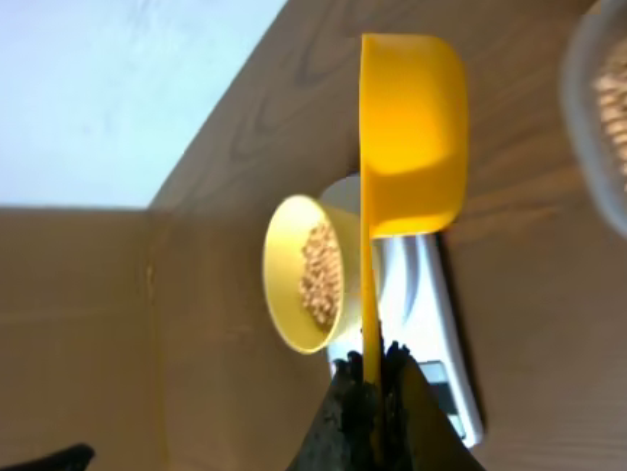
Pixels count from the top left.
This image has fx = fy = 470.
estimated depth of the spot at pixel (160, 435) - 1.005 m
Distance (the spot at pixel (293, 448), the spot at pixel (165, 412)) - 0.544 m
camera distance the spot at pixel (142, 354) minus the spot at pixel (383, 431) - 0.960 m
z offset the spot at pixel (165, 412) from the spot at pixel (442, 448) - 0.944 m
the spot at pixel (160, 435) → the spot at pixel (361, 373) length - 1.042 m
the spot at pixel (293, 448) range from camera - 0.553 m
